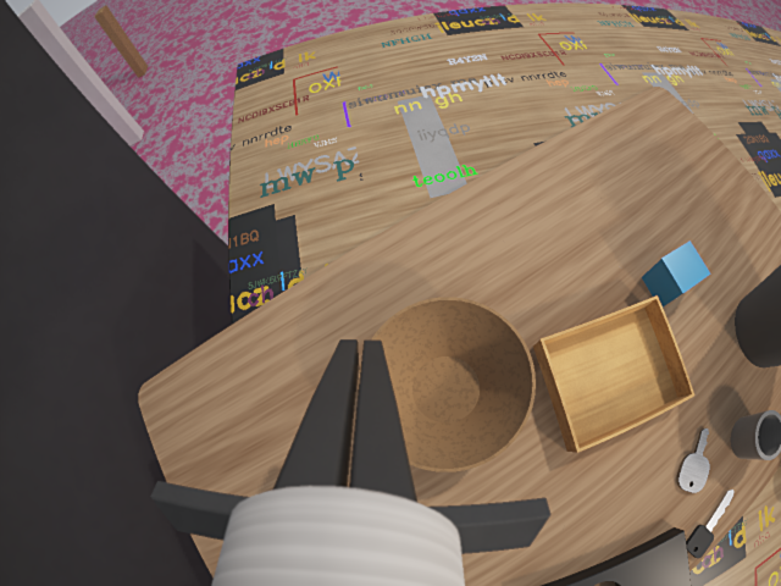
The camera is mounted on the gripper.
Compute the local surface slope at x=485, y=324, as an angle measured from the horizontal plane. about 58 degrees
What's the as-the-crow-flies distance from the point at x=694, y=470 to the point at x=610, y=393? about 9 cm
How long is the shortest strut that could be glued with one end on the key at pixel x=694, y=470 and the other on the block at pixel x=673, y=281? about 9 cm
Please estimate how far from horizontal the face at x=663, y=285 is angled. about 90 degrees
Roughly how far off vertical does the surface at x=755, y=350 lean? about 7 degrees
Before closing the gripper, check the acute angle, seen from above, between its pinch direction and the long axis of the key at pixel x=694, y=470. about 65 degrees
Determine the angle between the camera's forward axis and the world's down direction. about 22 degrees
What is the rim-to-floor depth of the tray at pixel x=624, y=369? about 2 cm
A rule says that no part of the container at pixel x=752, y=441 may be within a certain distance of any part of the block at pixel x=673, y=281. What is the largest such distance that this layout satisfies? about 10 cm
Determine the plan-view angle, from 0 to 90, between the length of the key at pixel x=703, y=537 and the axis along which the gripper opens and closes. about 45 degrees
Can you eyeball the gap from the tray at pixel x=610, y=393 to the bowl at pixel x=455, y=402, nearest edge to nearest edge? about 2 cm
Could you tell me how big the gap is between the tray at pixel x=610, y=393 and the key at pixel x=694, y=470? about 3 cm
